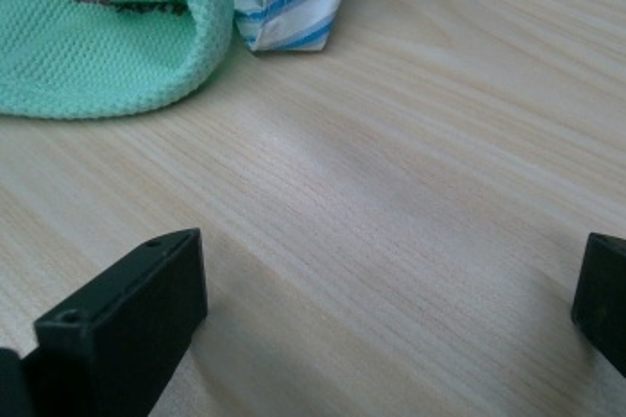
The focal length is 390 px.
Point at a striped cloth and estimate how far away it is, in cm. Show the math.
Location: (279, 24)
Edge pixels: (238, 25), (331, 25)
Size in pixels = 331 - 238 = 93 px
Physical size ~ 3.2 cm
Depth = focal length * physical size / size in pixels = 390 * 3.2 / 93 = 13.4 cm
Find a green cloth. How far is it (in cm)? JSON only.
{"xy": [76, 59], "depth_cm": 13.4}
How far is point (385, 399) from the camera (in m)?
0.089
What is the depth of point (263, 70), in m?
0.136
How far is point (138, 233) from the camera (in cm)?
10.8
